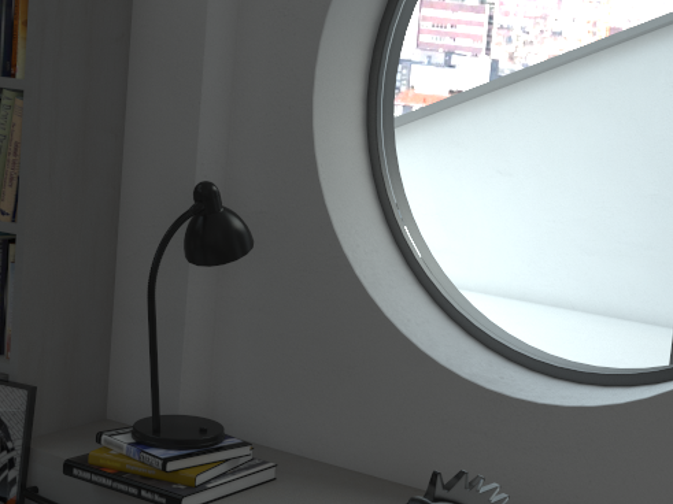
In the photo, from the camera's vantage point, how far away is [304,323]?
3.40m

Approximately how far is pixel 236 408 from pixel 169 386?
7.9 inches

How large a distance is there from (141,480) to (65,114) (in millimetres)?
1020

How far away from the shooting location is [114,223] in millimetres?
3587

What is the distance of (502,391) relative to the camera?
3074 mm

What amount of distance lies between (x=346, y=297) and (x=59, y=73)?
0.96m

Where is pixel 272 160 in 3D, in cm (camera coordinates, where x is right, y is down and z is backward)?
(-18, -25, -344)

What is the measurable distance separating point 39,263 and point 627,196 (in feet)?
67.0

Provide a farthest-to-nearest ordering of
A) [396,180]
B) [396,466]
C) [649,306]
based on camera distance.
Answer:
[649,306] > [396,180] > [396,466]

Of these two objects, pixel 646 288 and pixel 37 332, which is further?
pixel 646 288

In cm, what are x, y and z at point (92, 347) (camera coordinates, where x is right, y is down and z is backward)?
(-69, 27, -359)

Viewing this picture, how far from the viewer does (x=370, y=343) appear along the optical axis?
3279mm

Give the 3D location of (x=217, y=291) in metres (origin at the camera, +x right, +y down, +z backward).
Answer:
(-0.34, 0.11, -3.57)

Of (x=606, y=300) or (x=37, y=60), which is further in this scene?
(x=606, y=300)

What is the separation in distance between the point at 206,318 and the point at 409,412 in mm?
690

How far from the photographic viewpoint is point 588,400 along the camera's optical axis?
2990 mm

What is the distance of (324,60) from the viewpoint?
11.0ft

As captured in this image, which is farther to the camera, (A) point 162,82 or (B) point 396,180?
(B) point 396,180

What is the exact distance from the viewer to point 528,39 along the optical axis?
1335 inches

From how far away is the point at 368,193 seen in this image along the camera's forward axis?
3.51 meters

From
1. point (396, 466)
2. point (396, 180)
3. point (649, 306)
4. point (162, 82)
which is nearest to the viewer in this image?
point (396, 466)

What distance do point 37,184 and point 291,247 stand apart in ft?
2.25

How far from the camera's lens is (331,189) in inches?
133
